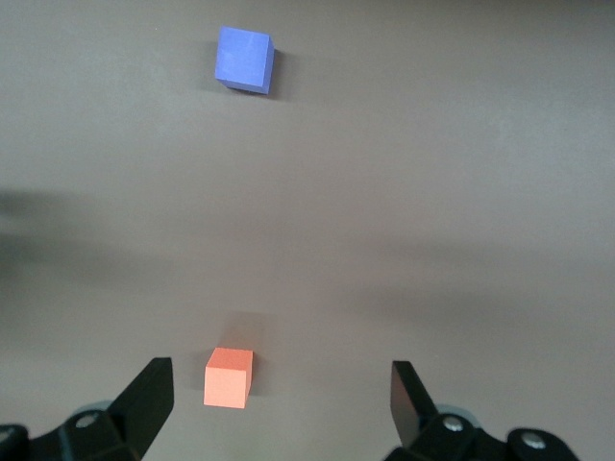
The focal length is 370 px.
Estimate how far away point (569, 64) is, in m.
0.502
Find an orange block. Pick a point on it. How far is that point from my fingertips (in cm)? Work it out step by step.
Where the fingertips would meet: pixel (285, 367), depth: about 16.4 cm
Orange block: pixel (230, 377), depth: about 53.9 cm
Ahead = object depth - fingertip depth = 53.9 - 16.4 = 37.5 cm
Right of the fingertips: about -10.5 cm
Down from the fingertips: about 15.3 cm
Distance = sqrt(ahead^2 + right^2 + down^2) = sqrt(37.5^2 + (-10.5)^2 + 15.3^2) = 41.8 cm
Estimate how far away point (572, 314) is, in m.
0.579
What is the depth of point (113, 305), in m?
0.577
